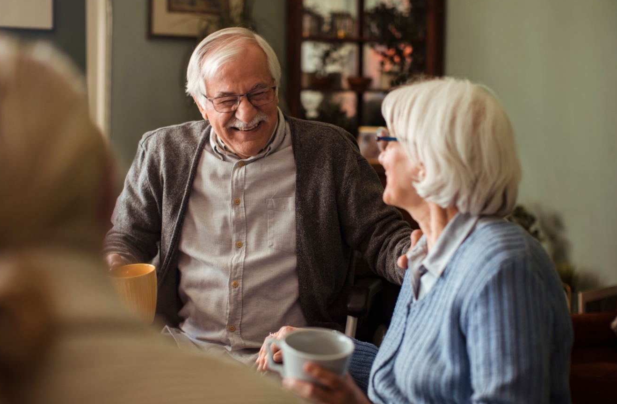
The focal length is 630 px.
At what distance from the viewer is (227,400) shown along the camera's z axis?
614 mm

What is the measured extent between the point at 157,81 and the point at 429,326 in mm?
3144

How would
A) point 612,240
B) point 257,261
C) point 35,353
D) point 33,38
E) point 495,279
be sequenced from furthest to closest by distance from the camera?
1. point 33,38
2. point 612,240
3. point 257,261
4. point 495,279
5. point 35,353

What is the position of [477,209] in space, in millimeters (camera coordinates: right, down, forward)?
(288, 13, 1078)

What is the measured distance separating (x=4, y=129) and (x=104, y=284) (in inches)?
6.8

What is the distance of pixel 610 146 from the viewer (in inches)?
117

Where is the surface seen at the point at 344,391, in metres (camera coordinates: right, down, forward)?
(0.05, 0.27, 0.88)

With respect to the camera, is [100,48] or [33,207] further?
[100,48]

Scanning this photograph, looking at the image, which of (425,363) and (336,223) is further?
(336,223)

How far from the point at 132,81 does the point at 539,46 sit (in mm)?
2341

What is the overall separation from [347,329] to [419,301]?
0.64 m

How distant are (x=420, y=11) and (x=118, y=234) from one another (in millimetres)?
2823

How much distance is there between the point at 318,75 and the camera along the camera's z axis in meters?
4.03

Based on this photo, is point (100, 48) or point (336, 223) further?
point (100, 48)

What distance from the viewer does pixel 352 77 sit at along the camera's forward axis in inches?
160

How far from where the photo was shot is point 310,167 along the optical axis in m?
1.83

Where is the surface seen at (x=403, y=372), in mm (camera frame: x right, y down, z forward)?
(167, 301, 1110)

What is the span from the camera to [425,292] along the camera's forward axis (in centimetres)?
115

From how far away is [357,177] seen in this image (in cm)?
183

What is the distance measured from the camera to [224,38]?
1800 mm

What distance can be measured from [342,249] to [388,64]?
2466 mm

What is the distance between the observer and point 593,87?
3.03 metres

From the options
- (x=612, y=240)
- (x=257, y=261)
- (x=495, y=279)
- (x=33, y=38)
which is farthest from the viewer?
(x=33, y=38)
